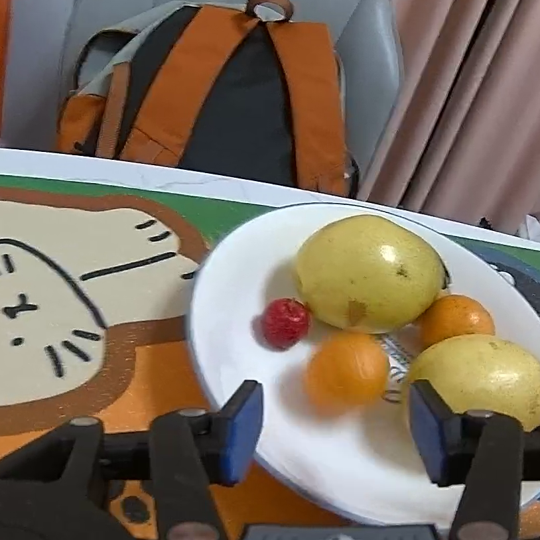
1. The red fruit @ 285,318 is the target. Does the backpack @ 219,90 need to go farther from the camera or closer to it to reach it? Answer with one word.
closer
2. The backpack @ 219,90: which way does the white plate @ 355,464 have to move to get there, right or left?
left
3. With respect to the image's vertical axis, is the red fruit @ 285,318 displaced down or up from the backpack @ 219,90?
down
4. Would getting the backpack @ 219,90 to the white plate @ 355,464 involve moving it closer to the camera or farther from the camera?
closer
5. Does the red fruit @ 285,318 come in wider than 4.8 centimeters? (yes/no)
no
